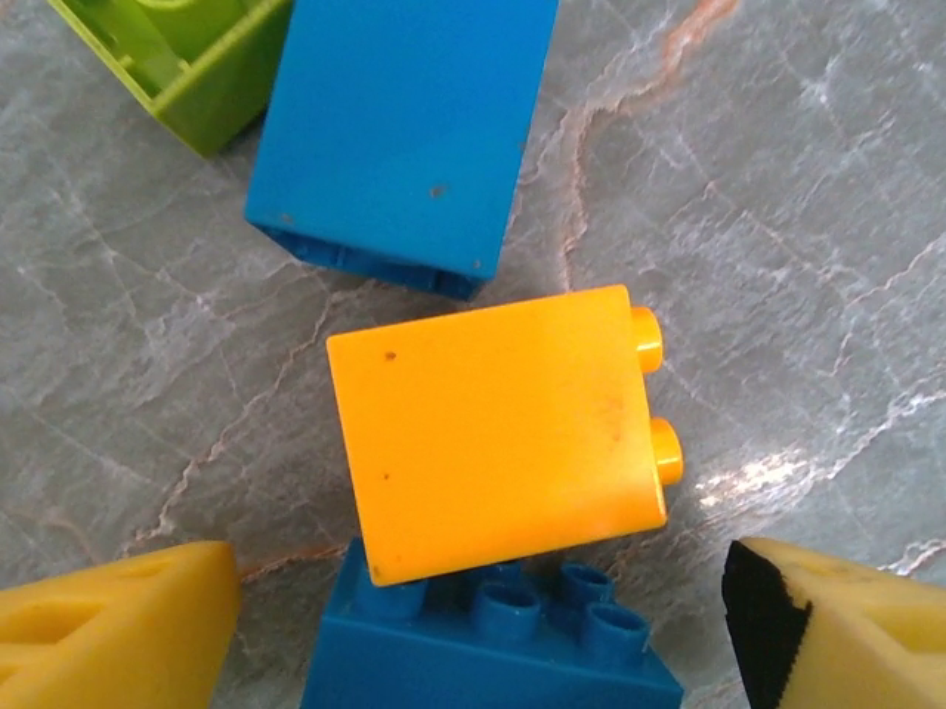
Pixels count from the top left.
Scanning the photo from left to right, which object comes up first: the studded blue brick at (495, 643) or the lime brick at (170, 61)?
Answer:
the lime brick
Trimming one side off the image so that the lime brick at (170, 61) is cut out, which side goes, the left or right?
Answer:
left
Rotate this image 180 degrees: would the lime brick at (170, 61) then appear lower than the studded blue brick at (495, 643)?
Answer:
yes
